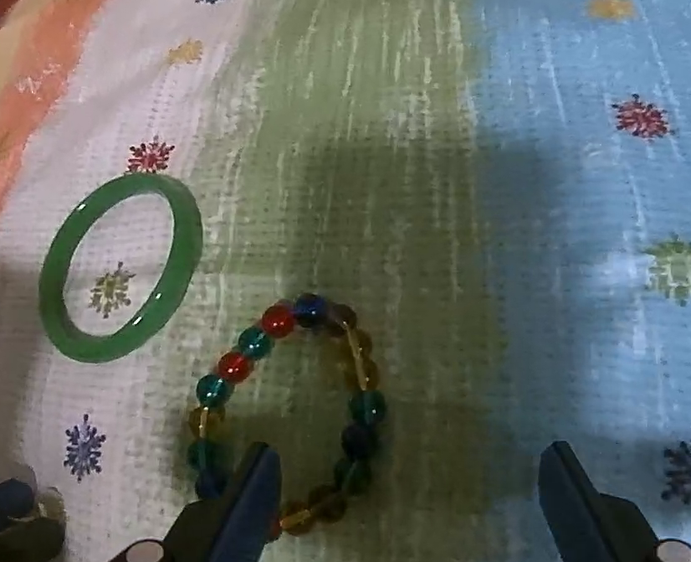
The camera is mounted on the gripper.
Q: Find the depth of pixel x=131, y=7. Roughly is fine.
A: 27 cm
Q: depth from camera for pixel x=428, y=70
Roughly is fine.
A: 18 cm
Q: As seen in the photo, which lies farther from the camera: pixel x=62, y=311 or pixel x=250, y=478?
A: pixel x=62, y=311
